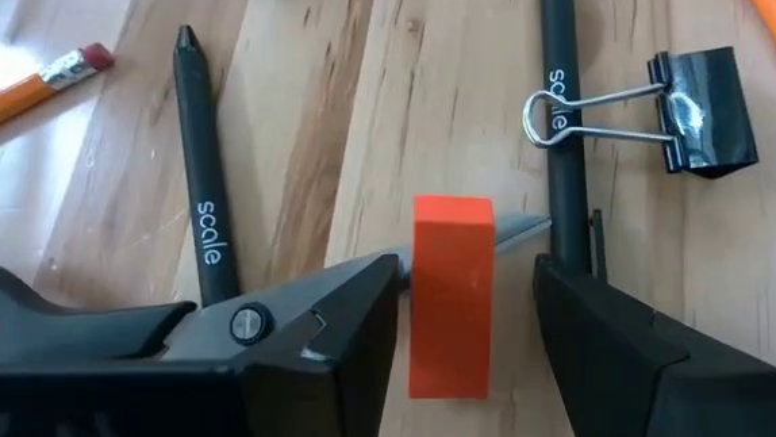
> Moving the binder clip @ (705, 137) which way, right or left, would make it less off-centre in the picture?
left
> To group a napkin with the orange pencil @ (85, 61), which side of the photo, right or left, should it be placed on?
left
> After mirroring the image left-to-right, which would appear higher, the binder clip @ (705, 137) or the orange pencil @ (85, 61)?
the orange pencil
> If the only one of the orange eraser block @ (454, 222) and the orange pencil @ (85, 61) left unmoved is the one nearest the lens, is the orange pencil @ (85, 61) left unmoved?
no
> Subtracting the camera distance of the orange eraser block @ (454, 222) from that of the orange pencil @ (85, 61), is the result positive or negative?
positive
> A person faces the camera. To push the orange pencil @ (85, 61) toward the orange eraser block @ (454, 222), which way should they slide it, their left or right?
left
